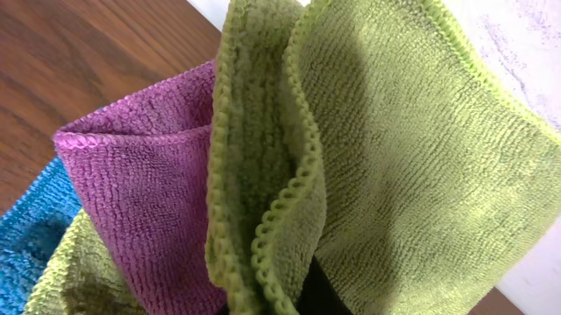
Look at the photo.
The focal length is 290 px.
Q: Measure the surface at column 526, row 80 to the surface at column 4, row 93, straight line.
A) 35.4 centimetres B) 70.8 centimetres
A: A)
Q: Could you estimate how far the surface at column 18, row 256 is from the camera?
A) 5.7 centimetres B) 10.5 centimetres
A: B)
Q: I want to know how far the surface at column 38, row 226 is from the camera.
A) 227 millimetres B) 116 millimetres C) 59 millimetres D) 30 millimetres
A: B)
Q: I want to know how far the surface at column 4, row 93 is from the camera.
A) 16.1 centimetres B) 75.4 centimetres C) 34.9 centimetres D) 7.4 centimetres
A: A)
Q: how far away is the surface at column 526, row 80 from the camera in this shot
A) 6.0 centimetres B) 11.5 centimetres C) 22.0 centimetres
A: C)
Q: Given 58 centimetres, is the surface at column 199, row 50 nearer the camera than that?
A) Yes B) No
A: A)
